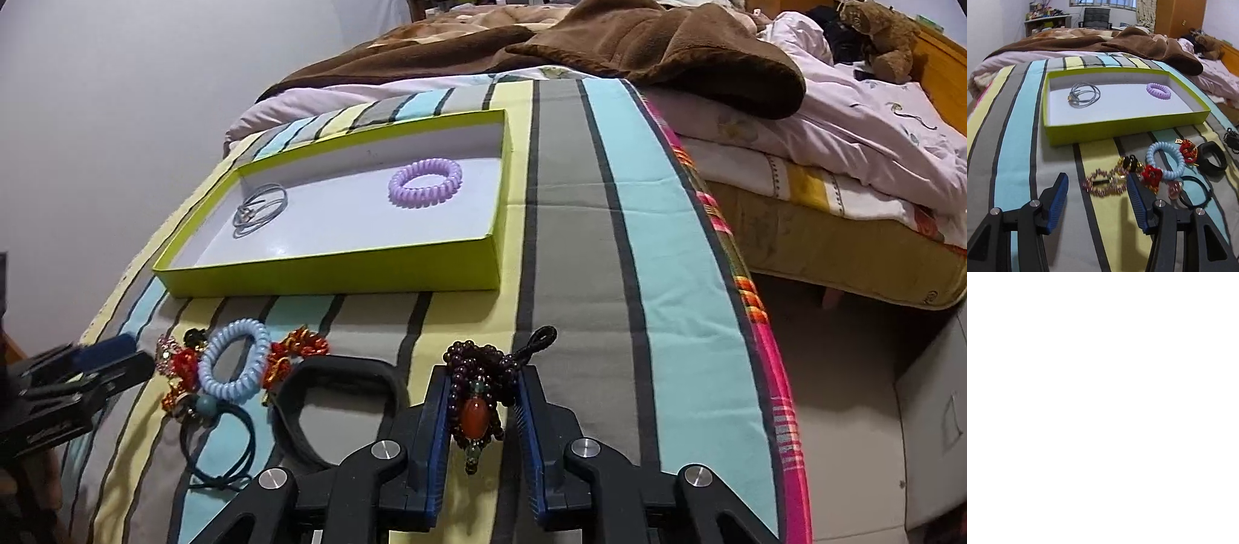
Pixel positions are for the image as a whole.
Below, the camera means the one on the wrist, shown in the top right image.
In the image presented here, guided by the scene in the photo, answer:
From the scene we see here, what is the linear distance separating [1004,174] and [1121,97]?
21.6cm

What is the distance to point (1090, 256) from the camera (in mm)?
87

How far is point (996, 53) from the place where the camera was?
46.1 centimetres

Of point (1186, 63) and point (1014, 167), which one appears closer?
point (1014, 167)

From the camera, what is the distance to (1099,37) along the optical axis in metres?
0.70

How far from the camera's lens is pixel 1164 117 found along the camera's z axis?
0.583 feet

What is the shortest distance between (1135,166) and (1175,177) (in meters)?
0.05

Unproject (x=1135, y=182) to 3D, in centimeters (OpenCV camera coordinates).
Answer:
(2.5, 3.4, 10.0)

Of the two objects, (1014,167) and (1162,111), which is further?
(1162,111)

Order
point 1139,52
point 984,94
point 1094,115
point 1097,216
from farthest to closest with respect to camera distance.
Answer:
point 1139,52 → point 984,94 → point 1094,115 → point 1097,216

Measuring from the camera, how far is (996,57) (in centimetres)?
44.1

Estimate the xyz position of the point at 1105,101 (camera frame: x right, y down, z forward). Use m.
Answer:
(0.005, -0.057, 0.229)

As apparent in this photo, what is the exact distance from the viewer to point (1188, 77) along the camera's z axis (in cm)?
59.2

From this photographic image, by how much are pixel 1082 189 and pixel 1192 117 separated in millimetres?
200

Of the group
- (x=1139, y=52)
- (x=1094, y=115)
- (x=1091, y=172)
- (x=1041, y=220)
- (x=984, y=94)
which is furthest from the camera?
(x=1139, y=52)

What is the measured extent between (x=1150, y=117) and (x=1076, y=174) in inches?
4.33

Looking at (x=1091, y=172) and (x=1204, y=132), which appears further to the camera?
(x=1204, y=132)

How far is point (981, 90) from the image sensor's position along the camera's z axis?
1.468 ft

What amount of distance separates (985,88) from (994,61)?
0.14m

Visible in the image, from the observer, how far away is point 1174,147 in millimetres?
171

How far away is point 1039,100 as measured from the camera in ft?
0.73

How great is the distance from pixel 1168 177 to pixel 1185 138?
89mm

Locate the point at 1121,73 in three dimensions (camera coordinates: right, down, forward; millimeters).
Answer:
(41, -131, 275)
